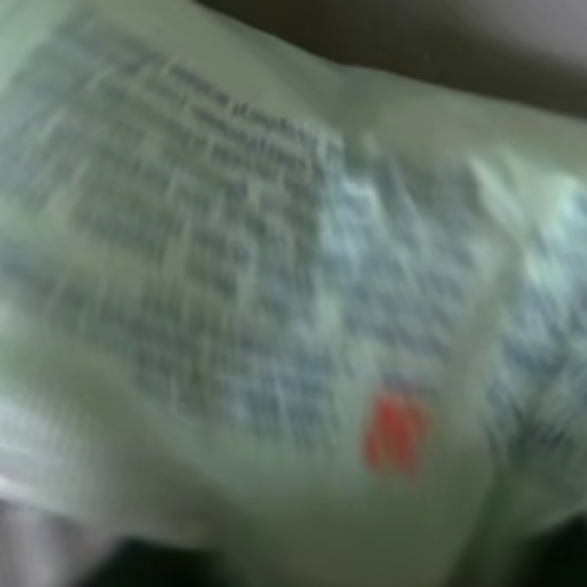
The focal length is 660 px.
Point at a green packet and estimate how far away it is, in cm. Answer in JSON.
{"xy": [239, 294], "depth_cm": 8.5}
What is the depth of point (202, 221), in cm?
8.5
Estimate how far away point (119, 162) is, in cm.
8.2
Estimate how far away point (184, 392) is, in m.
0.082
